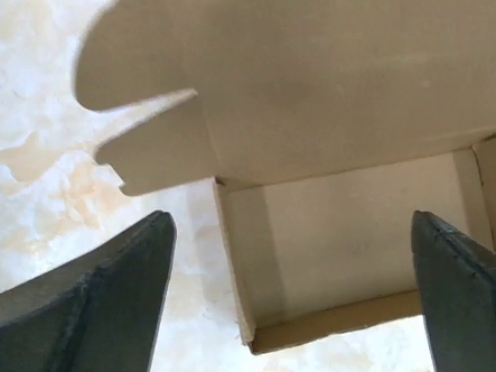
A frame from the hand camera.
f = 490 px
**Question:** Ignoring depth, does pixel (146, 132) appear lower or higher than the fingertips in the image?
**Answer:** In the image, pixel (146, 132) appears higher than the fingertips.

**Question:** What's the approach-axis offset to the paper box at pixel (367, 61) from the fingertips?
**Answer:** Measured along the approach axis, the fingertips are short of the paper box at pixel (367, 61) by 67 mm.

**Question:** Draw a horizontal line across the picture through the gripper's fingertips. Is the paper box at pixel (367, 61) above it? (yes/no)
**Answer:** Yes.

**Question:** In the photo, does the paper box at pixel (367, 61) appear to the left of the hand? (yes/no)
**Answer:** no

